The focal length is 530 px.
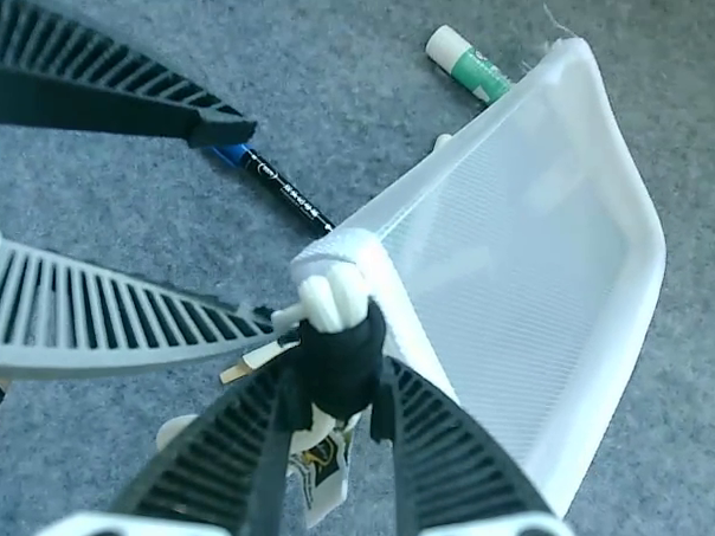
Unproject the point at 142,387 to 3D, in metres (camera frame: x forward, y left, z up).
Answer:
(0.244, 0.097, -0.054)

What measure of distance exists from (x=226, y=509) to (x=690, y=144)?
355 mm

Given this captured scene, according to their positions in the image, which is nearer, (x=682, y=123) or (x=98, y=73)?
(x=98, y=73)

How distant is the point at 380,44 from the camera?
326mm

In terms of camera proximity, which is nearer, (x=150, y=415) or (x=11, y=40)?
(x=11, y=40)

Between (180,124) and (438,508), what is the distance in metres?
0.12

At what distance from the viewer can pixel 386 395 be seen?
11.1 cm

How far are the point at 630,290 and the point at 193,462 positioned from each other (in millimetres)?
260

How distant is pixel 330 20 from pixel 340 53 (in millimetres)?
26

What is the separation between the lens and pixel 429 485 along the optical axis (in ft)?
0.28

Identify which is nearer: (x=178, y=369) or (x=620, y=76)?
(x=178, y=369)

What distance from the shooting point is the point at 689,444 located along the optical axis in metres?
0.26

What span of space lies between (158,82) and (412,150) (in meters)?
0.18

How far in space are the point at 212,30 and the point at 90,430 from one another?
0.746 ft

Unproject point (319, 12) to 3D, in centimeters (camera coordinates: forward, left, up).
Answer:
(33.0, 2.4, 15.8)

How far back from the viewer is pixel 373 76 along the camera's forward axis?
31.7 centimetres

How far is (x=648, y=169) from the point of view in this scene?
12.49 inches

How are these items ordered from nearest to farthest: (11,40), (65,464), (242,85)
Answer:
(11,40) < (65,464) < (242,85)

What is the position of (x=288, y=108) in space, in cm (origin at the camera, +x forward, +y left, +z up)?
(30.3, 3.9, 9.1)

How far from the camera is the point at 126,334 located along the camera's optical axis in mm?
103

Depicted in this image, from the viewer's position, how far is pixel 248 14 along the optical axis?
1.061 feet

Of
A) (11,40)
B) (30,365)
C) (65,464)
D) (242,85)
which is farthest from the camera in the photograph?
(242,85)

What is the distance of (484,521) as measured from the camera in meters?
0.08
